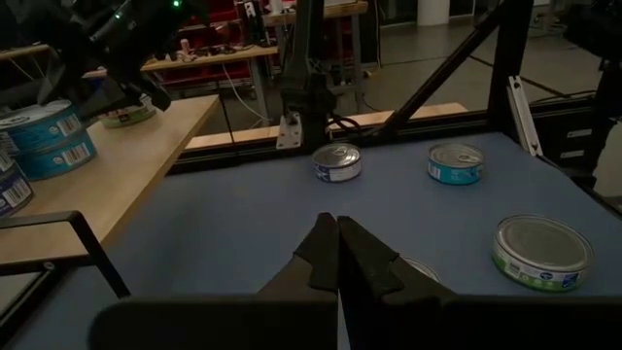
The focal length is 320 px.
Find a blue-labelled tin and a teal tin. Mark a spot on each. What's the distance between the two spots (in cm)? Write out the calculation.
Blue-labelled tin: pixel (457, 159), depth ~ 48.8 cm
Teal tin: pixel (46, 163), depth ~ 34.8 cm
Gap across the image ~ 52.3 cm
Depth gap = 48.8 - 34.8 = 14.0 cm
Straight-line distance = sqrt(gap across the image**2 + depth gap**2) = sqrt(52.3**2 + 14.0**2) = 54.1 cm
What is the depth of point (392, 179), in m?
0.524
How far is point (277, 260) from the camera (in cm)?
40.2
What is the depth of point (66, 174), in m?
0.354
